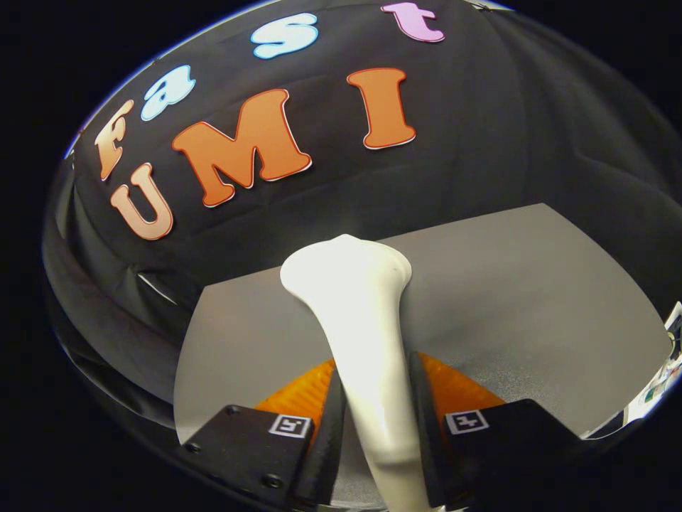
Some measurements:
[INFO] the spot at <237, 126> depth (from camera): 21.5 in
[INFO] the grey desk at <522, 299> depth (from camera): 6.5 in
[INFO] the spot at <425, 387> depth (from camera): 3.5 in
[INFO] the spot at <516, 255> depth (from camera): 8.1 in
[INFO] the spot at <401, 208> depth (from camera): 33.0 in
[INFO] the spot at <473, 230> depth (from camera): 10.2 in
